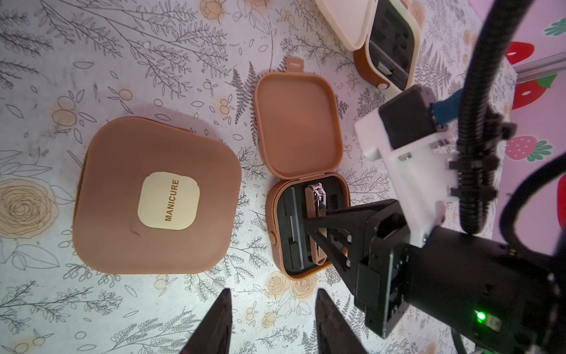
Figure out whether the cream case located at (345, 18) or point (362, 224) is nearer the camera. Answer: point (362, 224)
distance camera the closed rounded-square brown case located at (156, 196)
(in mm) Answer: 146 mm
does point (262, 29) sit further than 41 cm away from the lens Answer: nope
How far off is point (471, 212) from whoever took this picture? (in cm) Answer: 11.7 cm
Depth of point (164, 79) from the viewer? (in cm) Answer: 16.5 cm
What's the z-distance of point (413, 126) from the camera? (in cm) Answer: 11.9 cm
